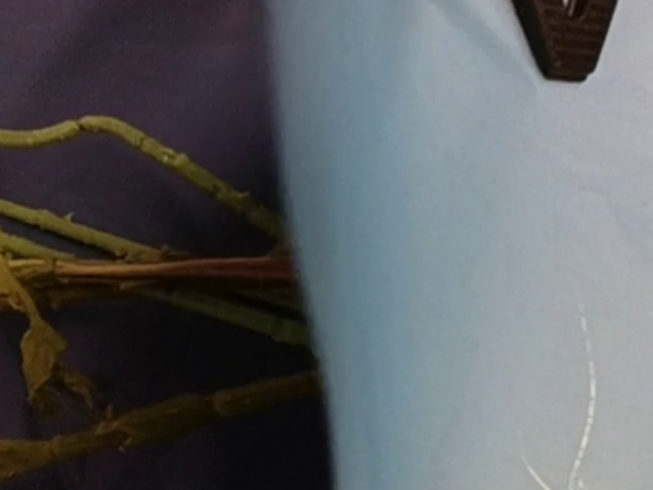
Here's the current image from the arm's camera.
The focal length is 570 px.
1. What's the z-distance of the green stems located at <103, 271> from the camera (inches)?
5.0
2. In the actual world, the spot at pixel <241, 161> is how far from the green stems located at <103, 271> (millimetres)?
57
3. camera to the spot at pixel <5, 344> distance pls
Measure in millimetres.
148
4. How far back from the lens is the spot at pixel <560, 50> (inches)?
5.1
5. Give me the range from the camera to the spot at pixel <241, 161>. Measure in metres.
0.166
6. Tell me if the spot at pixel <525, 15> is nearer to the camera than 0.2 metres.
Yes
